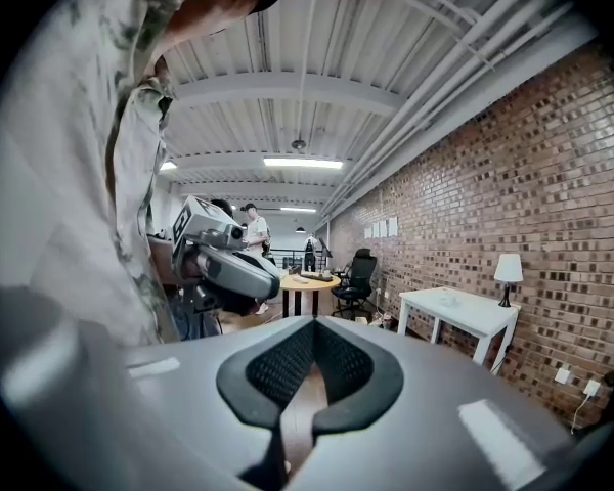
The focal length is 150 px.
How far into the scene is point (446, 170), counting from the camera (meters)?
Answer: About 1.173 m
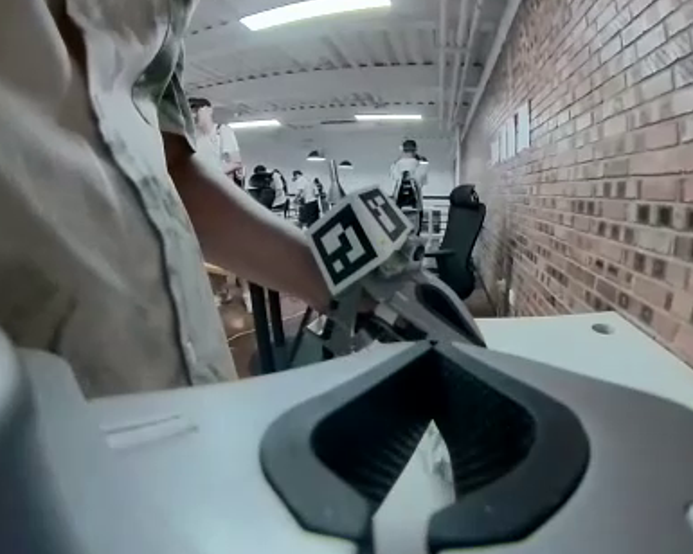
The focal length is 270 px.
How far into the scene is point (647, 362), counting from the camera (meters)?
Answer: About 0.330 m
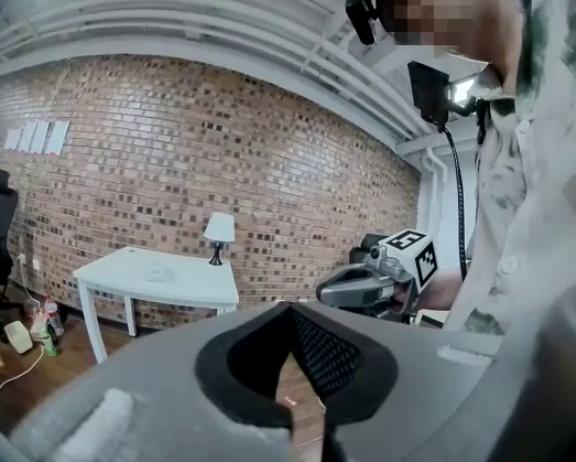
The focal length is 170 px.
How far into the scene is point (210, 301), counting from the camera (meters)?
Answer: About 0.677 m
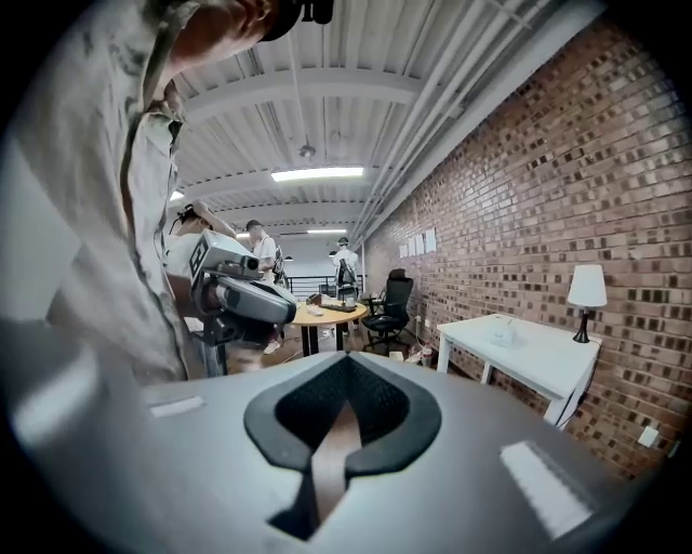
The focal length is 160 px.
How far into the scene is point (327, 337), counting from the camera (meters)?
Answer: About 2.637 m
